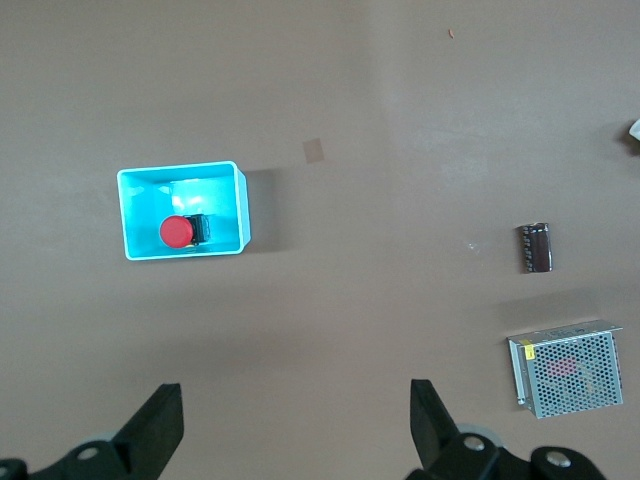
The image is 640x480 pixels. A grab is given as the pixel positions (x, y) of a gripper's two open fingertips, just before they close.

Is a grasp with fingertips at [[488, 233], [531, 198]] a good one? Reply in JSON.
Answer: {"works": false, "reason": "misses"}

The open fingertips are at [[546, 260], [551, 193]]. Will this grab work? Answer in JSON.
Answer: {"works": false, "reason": "finger_hits_object"}

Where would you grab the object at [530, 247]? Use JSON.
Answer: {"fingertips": [[511, 264], [556, 232]]}

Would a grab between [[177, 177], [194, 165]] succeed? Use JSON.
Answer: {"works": false, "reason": "too_narrow"}

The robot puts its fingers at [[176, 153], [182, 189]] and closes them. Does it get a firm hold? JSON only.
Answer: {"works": true}

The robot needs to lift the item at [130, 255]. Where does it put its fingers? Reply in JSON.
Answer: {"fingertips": [[184, 160], [186, 182]]}

